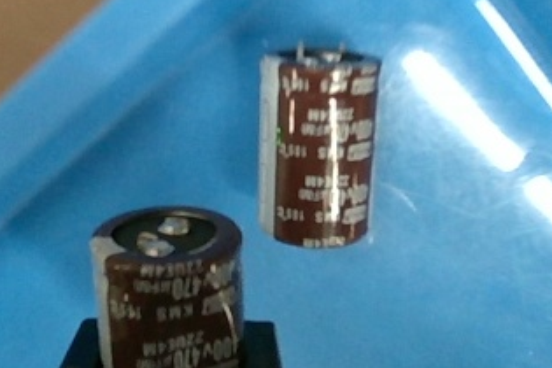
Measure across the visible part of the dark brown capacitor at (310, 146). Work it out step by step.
Physical size ≈ 2.7 cm
Edges: (261, 146), (372, 148)
Apparent size = √((372 − 261)² + (148 − 146)²) = 111 px
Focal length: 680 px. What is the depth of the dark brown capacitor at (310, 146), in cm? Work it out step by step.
Distance from the camera = focal length × physical size / apparent size = 680 × 2.7 / 111 = 16.5 cm
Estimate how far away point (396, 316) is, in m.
0.20
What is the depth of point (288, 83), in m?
0.16
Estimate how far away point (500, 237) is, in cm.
19.6
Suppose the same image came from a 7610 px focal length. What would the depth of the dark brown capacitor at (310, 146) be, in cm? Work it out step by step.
Distance from the camera = focal length × physical size / apparent size = 7610 × 2.7 / 111 = 185.1 cm
